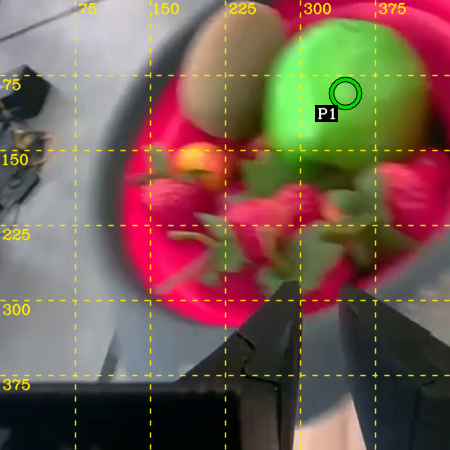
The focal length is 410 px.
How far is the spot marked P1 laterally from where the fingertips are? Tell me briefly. Approximately 0.015m to the right.
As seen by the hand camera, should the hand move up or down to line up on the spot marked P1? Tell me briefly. I'd say up.
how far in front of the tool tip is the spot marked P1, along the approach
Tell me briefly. Roughly 0.075m.
